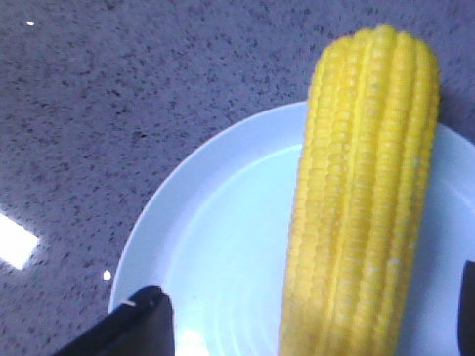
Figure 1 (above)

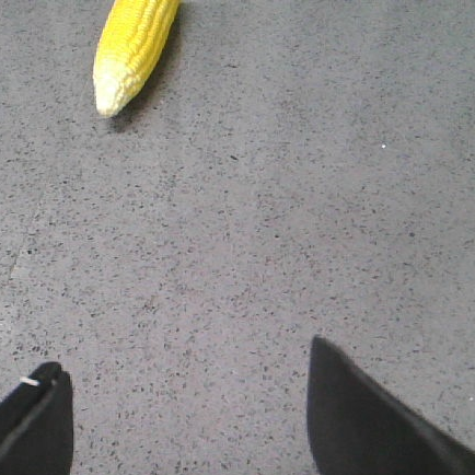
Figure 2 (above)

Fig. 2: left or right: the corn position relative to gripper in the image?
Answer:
Left.
